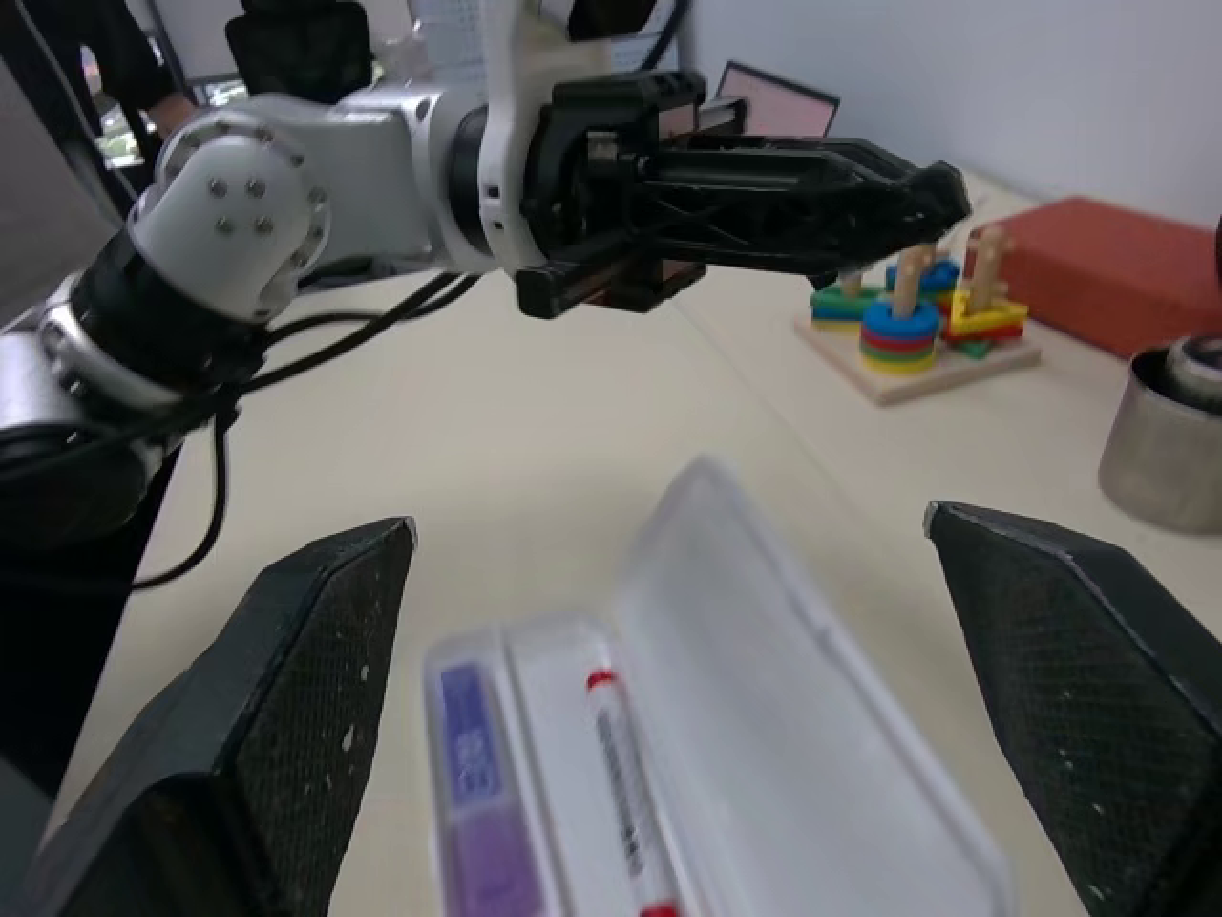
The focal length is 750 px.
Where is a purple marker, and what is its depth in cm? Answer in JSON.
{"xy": [493, 877], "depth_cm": 26.9}
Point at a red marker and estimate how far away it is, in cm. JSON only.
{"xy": [646, 858], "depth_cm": 27.1}
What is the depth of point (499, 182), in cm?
21.8
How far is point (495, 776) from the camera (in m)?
0.301
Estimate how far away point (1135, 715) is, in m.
0.064
